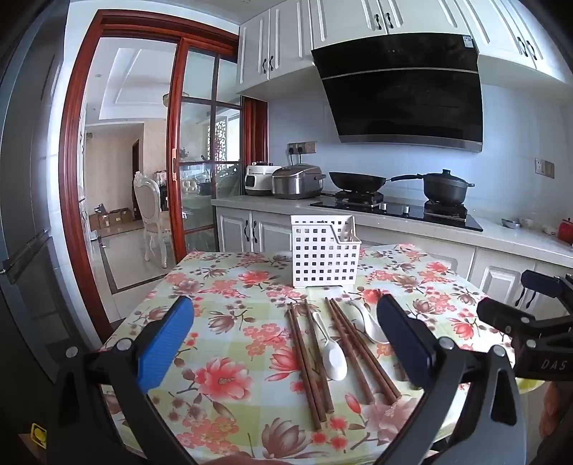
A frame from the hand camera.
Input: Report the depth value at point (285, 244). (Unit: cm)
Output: It's about 114.8 cm away.
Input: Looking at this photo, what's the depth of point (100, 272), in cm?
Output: Its depth is about 201.4 cm.
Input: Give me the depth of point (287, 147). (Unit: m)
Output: About 1.703 m.
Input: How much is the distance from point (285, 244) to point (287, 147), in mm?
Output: Estimated: 947 mm.
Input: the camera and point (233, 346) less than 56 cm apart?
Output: yes
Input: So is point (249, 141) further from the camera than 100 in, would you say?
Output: no
